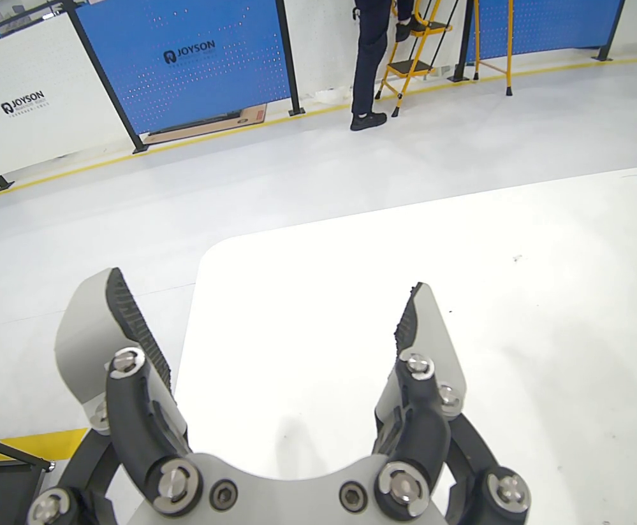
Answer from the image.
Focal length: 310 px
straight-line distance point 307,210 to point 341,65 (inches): 63.4
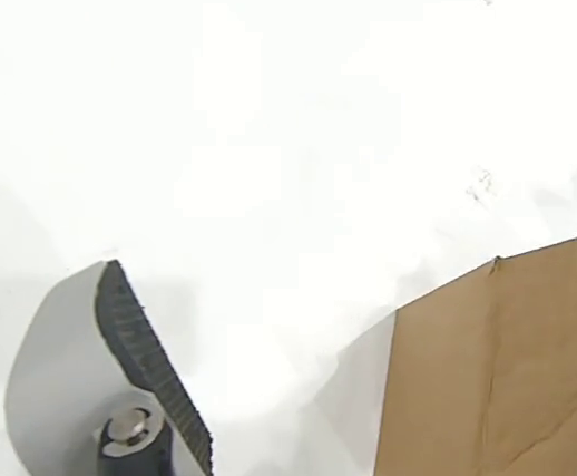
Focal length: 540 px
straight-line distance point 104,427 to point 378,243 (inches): 7.3
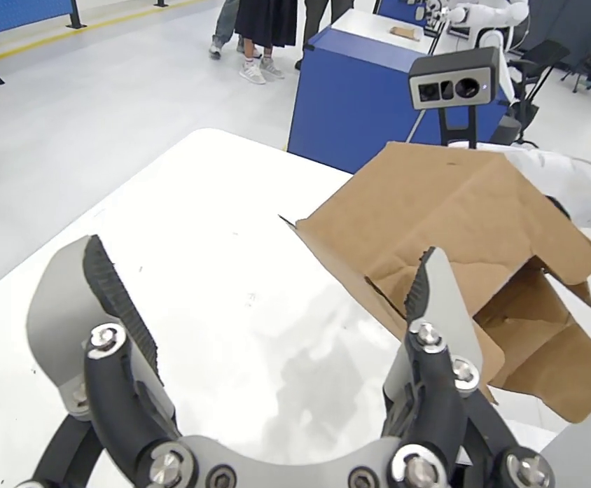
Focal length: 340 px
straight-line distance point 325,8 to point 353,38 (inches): 68.7
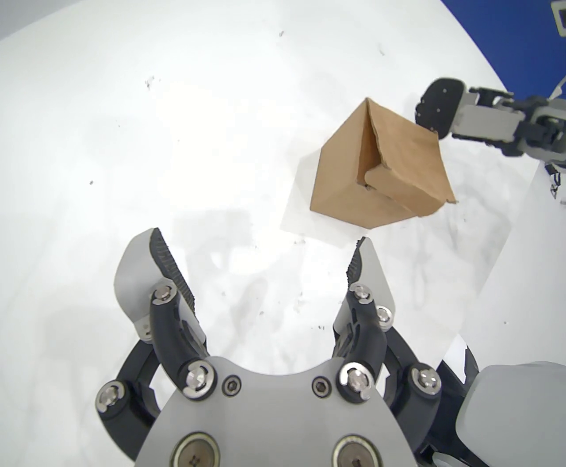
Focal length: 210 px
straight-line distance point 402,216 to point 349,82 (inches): 7.9
